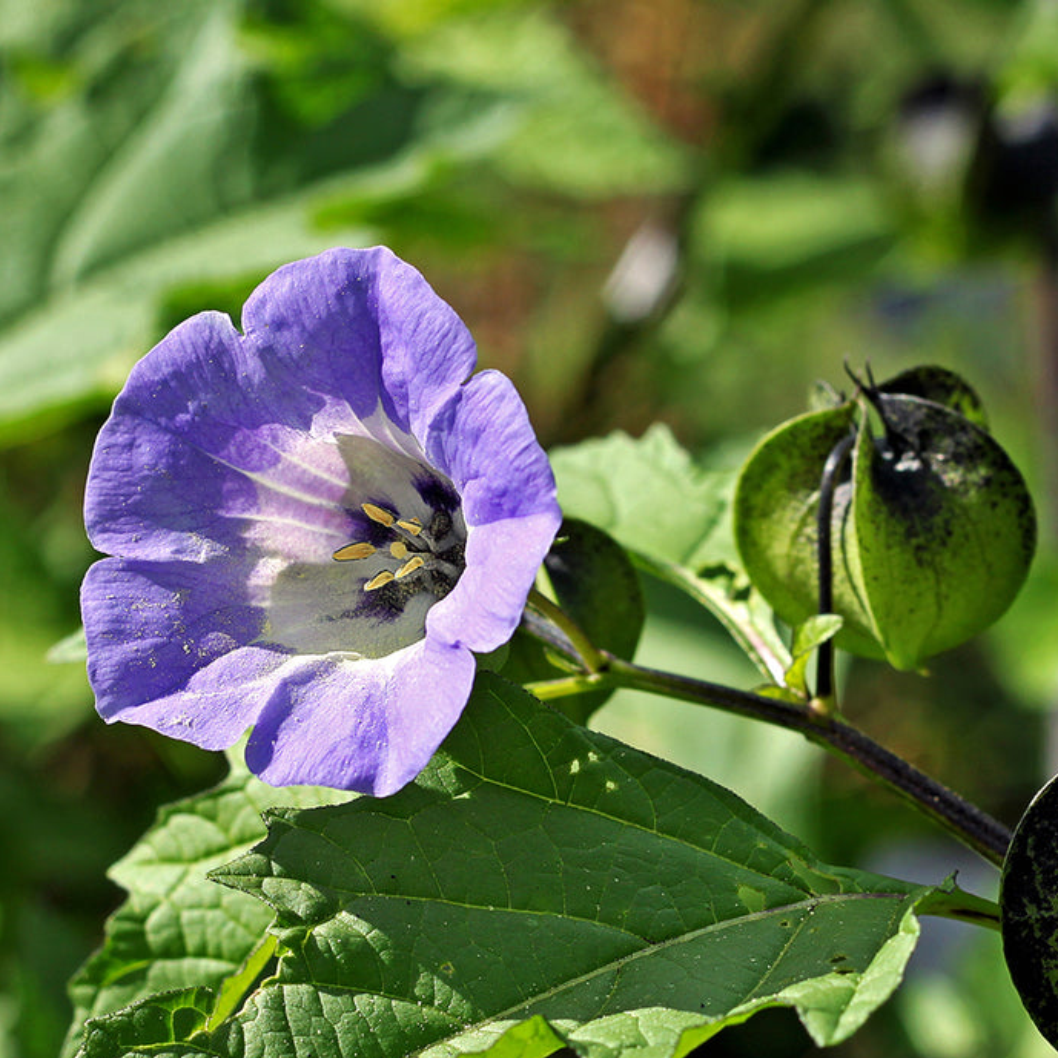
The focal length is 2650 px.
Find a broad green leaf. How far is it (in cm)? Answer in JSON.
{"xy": [487, 948], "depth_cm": 17.4}
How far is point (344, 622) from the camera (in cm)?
18.8
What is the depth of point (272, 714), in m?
0.177
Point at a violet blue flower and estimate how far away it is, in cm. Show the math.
Pixel: (312, 529)
Endpoints: (249, 763), (395, 258)
Span in the image = sqrt((395 - 249)^2 + (763 - 258)^2) = 526 px
True span: about 3.6 cm
Depth = focal length * true span / span in the image = 2650 * 3.6 / 526 = 18.1 cm
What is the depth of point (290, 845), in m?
0.175
